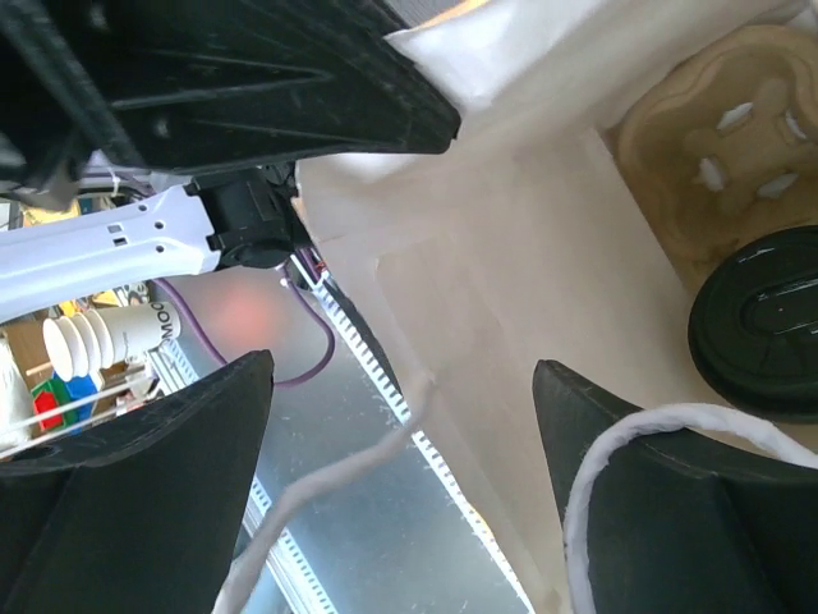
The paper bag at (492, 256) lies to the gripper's right.
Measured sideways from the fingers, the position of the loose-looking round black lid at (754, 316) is 15.9 centimetres right.
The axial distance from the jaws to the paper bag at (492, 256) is 5.4 centimetres.
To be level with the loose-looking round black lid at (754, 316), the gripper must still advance 6.0 centimetres.
